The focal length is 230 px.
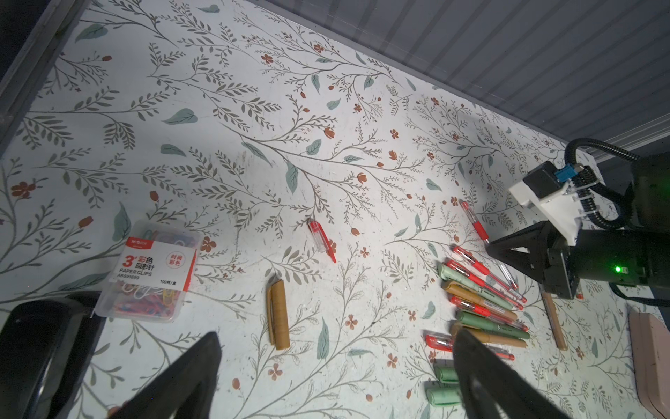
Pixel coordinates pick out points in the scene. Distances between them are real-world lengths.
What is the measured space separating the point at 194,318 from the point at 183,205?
0.099 m

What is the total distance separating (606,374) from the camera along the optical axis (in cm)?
39.7

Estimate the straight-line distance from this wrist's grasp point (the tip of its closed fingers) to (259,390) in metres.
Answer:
0.162

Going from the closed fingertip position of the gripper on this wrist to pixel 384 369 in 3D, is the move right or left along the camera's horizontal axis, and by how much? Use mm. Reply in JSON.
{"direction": "right", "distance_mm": 53}

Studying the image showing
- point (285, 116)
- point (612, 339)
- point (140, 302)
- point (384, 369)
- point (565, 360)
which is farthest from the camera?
point (612, 339)

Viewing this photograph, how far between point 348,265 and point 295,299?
70 mm

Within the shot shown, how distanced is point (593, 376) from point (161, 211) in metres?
0.658

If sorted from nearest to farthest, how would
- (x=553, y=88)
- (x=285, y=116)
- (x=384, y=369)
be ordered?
(x=384, y=369), (x=285, y=116), (x=553, y=88)

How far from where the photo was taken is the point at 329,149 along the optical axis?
0.317 m

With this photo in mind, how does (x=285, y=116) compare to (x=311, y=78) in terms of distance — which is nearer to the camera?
(x=285, y=116)

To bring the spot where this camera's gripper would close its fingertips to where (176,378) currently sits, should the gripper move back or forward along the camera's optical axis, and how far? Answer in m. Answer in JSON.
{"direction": "back", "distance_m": 0.025}

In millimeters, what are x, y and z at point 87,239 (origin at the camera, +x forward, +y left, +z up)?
(192, 203, -23)

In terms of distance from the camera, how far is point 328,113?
0.337 m

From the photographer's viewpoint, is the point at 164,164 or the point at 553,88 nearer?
the point at 164,164

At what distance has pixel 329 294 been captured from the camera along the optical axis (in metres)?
0.256

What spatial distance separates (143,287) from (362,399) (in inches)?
8.65

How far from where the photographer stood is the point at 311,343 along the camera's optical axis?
23.4 cm

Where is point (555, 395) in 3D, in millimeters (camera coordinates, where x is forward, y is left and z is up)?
(339, -320, -251)

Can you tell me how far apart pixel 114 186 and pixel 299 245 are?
17.5 cm

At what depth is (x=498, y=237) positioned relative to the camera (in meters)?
0.399

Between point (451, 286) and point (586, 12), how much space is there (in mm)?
494

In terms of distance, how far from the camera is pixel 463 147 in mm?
440

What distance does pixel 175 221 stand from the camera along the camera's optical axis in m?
0.221

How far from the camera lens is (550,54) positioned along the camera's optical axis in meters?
0.460

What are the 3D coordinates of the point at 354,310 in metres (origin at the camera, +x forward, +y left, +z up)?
(0.261, -0.021, -0.106)

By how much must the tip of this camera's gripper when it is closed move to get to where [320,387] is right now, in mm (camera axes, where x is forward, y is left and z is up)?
(130, 14, -110)

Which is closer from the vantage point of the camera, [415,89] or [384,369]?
[384,369]
